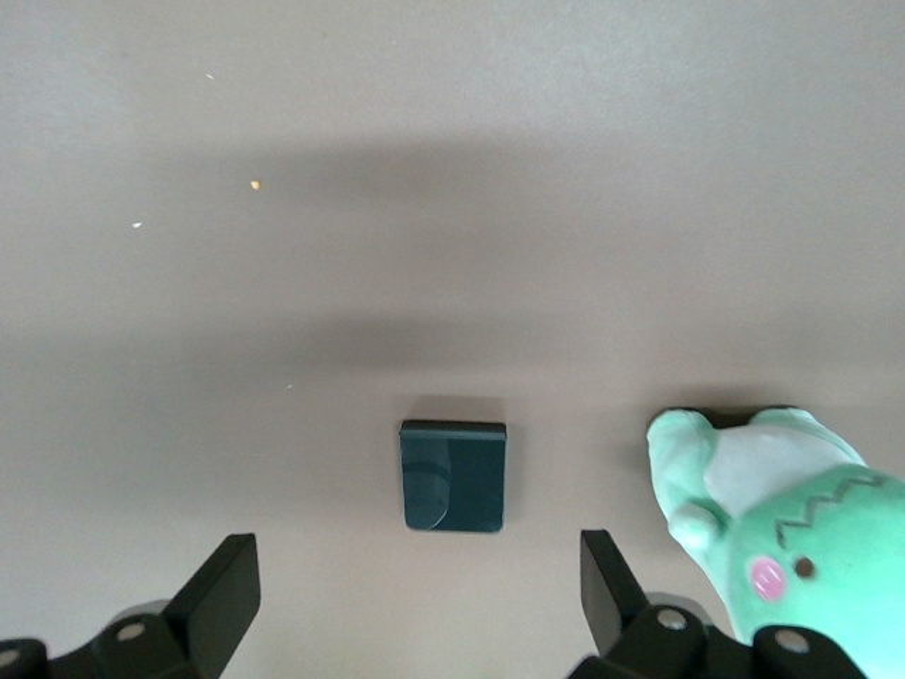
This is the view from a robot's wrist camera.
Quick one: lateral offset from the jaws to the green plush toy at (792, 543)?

Right by 14.8 centimetres

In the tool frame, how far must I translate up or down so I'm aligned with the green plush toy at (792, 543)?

Down by 2.9 centimetres

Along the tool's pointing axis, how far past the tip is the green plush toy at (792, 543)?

About 5.2 centimetres

